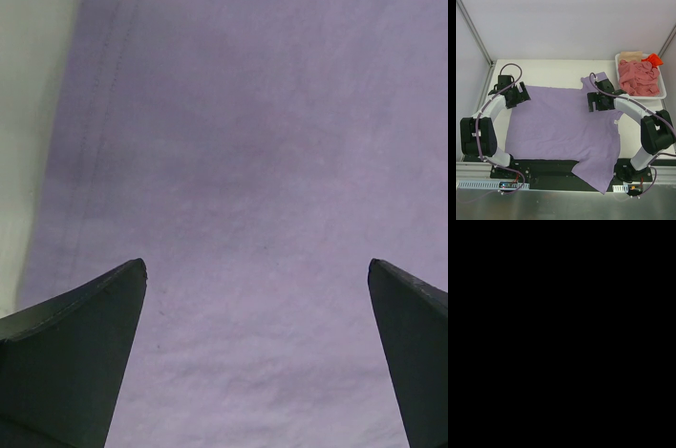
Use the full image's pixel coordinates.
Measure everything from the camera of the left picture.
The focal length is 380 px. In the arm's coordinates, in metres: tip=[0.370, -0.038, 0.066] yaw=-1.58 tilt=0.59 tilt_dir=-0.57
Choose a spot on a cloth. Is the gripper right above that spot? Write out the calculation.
Cloth: at (277, 181)
Spot straight below the gripper: (223, 222)
Offset right in the picture: about 0.029 m
Offset up in the picture: about 0.019 m
Picture right, in the arm's axes = (cos(yaw), sin(yaw)) = (cos(-1.58), sin(-1.58)) = (-0.009, -1.000)
Picture up, in the arm's axes = (-sin(yaw), cos(yaw)) = (1.000, -0.009)
Move = offset right * picture right + offset up * picture up = 0.029 * (-0.009, -1.000) + 0.019 * (1.000, -0.009) = (0.019, -0.029) m
Goal = tip + move = (0.370, -0.038) + (0.019, -0.029) = (0.389, -0.067) m
Distance to move = sqrt(0.019^2 + (-0.029)^2) = 0.035 m
Lined up (within 0.02 m)? 0.035 >= 0.02, so no
